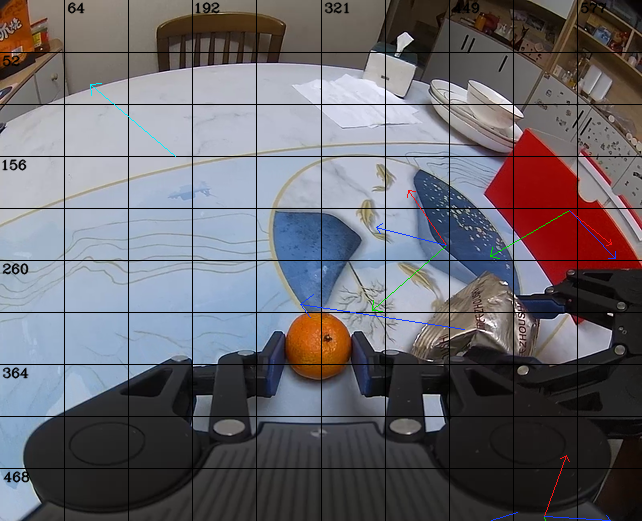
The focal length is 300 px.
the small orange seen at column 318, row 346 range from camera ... 14.1 cm
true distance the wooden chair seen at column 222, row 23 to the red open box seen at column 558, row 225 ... 112.3 cm
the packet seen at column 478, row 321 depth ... 16.3 cm
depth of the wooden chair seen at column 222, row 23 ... 75.3 cm
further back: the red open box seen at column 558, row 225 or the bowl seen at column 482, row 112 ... The bowl
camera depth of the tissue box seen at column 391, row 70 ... 44.2 cm
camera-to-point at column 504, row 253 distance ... 28.1 cm
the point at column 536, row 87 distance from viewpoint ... 134.8 cm
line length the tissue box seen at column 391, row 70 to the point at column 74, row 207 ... 51.9 cm
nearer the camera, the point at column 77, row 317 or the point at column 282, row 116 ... The point at column 77, row 317
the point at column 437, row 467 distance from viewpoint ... 4.7 cm
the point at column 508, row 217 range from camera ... 31.4 cm
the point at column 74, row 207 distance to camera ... 20.1 cm
